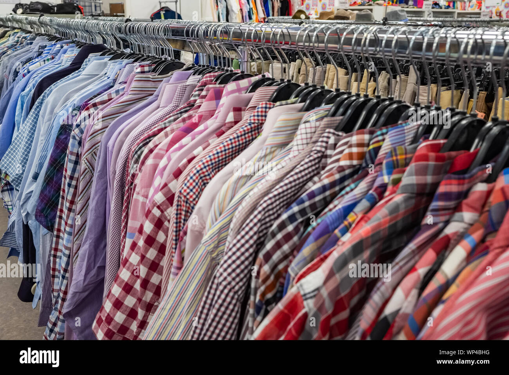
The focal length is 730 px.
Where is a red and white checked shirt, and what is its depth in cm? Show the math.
Location: (363, 247)
Edge pixels: (288, 337), (451, 152)
Size in the image = sqrt((451 - 288)^2 + (337 - 152)^2) = 247 px
Actual size: about 39.8 cm
Depth = focal length * actual size / size in the image = 730 * 39.8 / 247 = 117.6 cm
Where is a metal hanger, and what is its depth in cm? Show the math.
Location: (471, 120)
Edge pixels: (461, 149), (473, 33)
Size in the image = sqrt((473 - 461)^2 + (149 - 33)^2) = 117 px
Actual size: about 20.1 cm
Depth = focal length * actual size / size in the image = 730 * 20.1 / 117 = 125.4 cm
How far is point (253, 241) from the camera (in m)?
1.288
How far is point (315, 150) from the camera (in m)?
1.349
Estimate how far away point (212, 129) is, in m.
1.597
